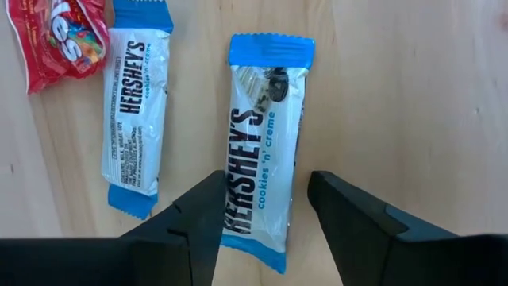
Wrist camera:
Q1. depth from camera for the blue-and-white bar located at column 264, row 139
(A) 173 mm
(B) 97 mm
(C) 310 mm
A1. (B)

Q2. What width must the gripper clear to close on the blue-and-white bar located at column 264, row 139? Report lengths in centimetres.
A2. 2.7 cm

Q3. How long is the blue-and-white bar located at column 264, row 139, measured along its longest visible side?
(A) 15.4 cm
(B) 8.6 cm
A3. (B)

